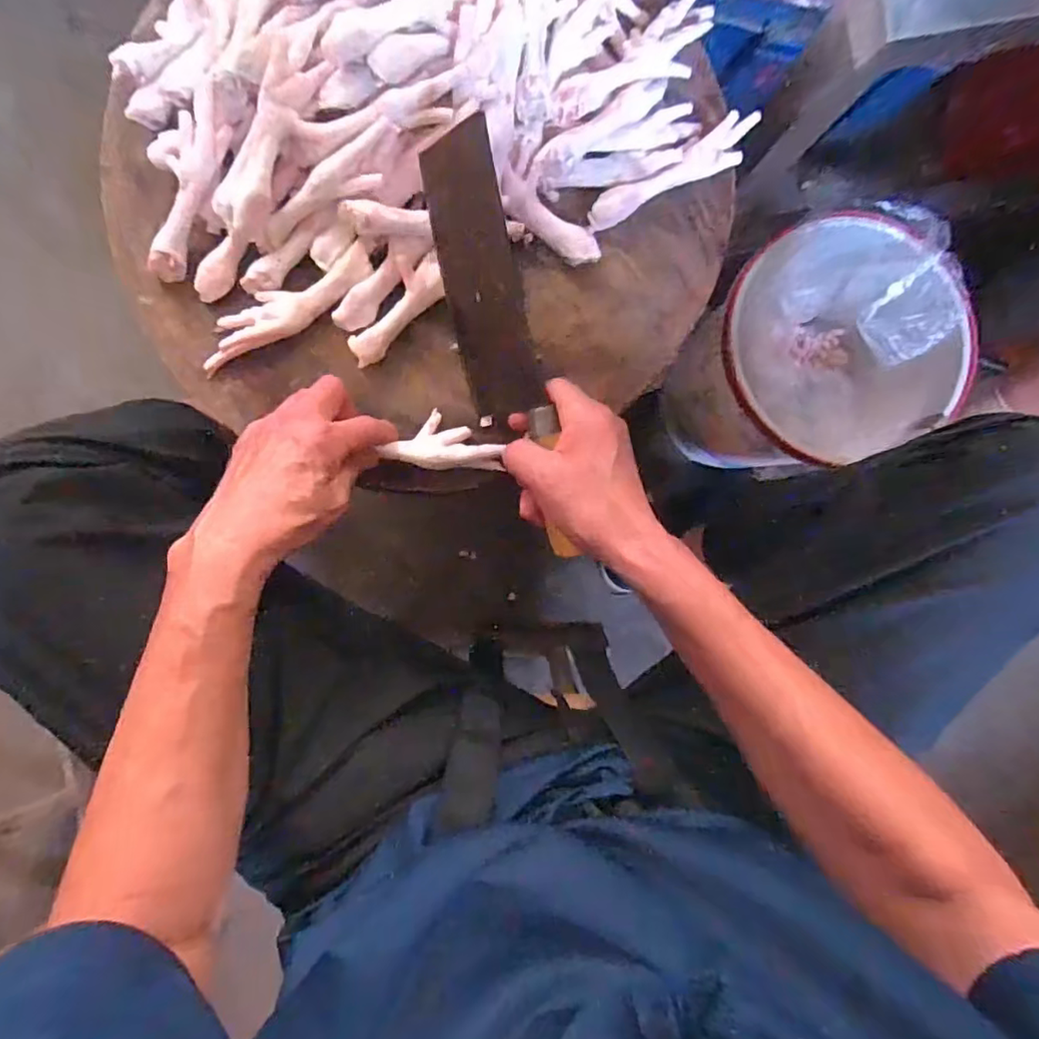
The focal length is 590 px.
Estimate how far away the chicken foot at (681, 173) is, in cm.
43.0
